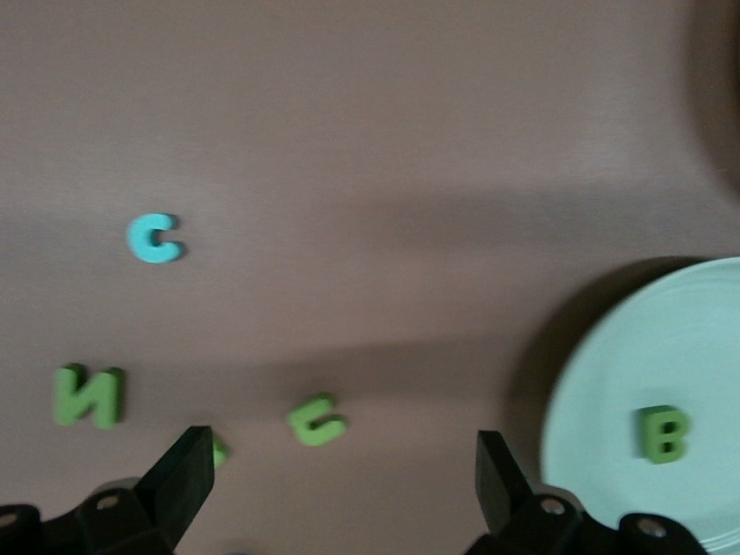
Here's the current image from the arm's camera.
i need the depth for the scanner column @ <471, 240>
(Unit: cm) can't see any scanner column
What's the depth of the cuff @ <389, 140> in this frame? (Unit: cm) not in frame
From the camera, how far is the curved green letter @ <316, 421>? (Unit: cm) 25 centimetres
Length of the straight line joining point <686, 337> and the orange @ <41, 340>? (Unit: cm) no orange visible
